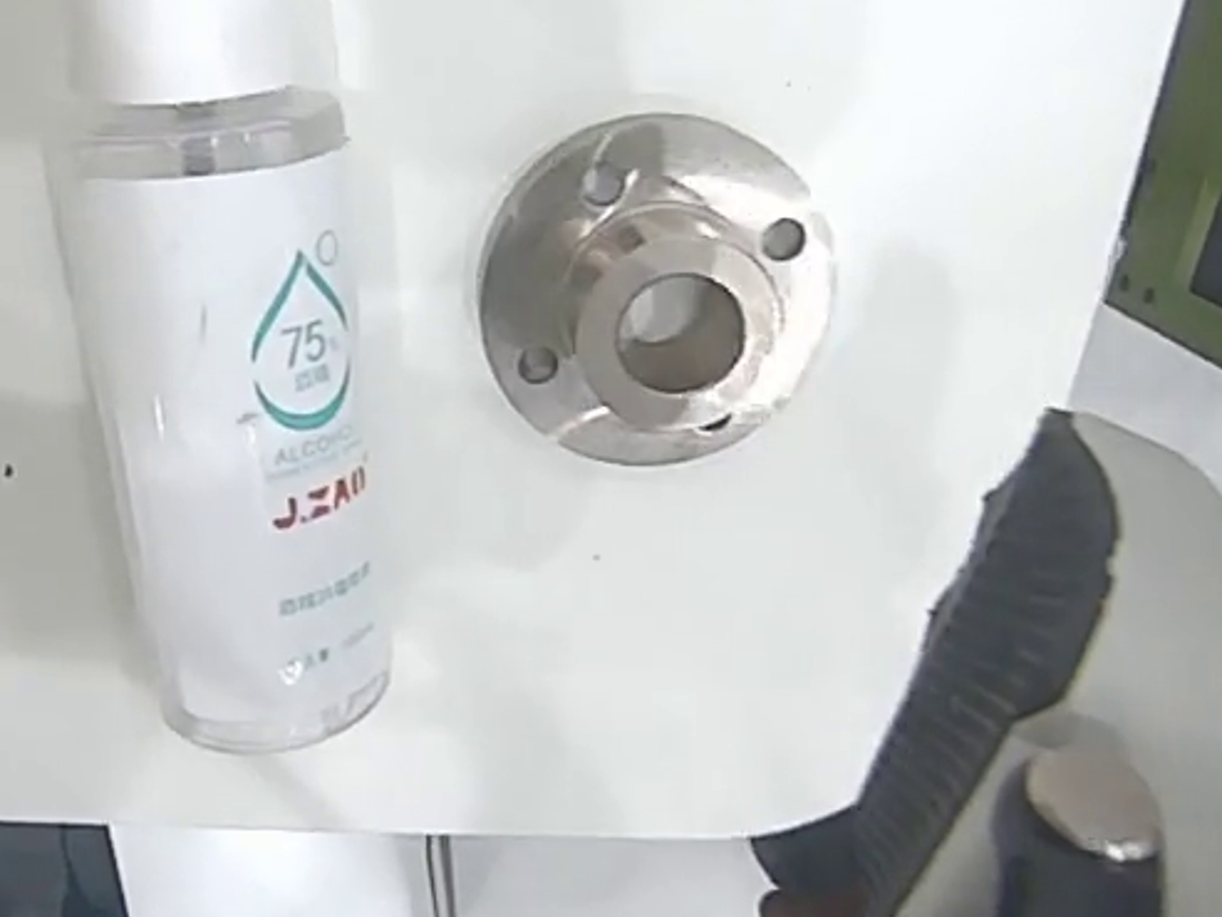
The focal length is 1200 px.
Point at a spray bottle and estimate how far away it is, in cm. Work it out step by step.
Position in the image: (202, 197)
Endpoints: (66, 244), (347, 221)
Size in pixels = sqrt((347 - 66)^2 + (244 - 221)^2) = 282 px
Actual size ≈ 3.7 cm
Distance = focal length * actual size / size in pixels = 1200 * 3.7 / 282 = 15.7 cm
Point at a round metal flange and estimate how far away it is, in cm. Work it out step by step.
Position in the image: (653, 271)
Endpoints: (477, 288), (831, 288)
Size in pixels = 831 - 477 = 354 px
Actual size ≈ 5.5 cm
Distance = focal length * actual size / size in pixels = 1200 * 5.5 / 354 = 18.6 cm
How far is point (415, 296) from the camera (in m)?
0.192
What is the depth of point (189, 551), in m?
0.171
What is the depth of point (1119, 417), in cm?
87.2
